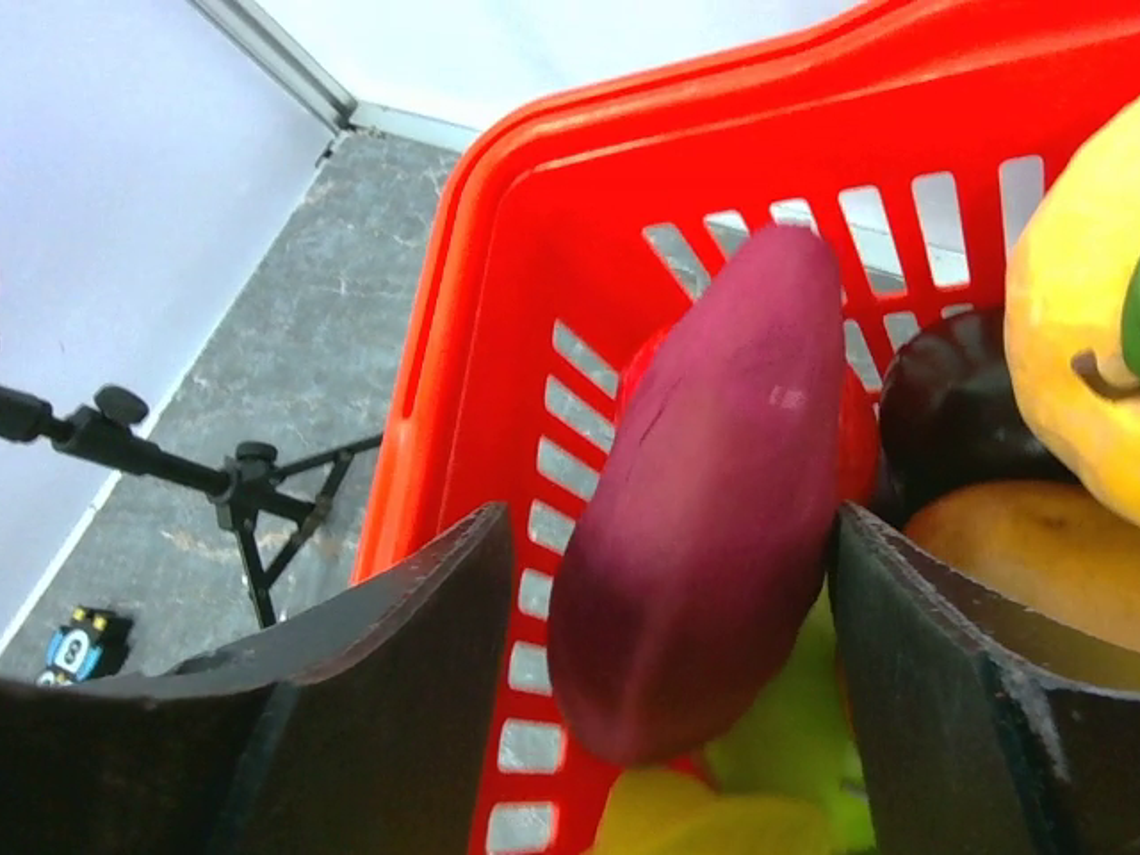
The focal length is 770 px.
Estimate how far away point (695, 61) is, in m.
0.156
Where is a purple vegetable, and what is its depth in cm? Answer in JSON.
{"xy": [690, 578], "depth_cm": 12.3}
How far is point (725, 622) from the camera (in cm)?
12.9
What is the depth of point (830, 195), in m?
0.168
